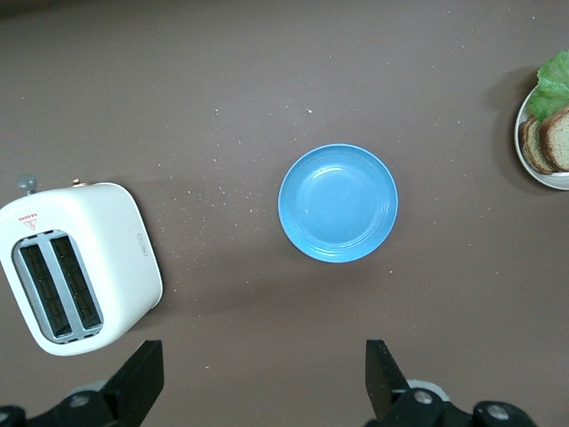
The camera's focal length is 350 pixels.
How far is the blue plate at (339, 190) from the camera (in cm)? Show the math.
True span ~ 19.7 cm
Edge pixels: (278, 203), (397, 203)
Apparent span = 397 - 278 = 119 px
Distance = focal length * true span / apparent span = 350 * 19.7 / 119 = 57.9 cm
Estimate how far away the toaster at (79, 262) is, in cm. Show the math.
True span ~ 21.2 cm
Edge pixels: (51, 190), (111, 341)
Apparent span = sqrt((111 - 51)**2 + (341 - 190)**2) = 162 px
Distance = focal length * true span / apparent span = 350 * 21.2 / 162 = 45.8 cm
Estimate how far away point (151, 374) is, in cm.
13.8
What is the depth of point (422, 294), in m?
0.617
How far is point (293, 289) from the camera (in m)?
0.615
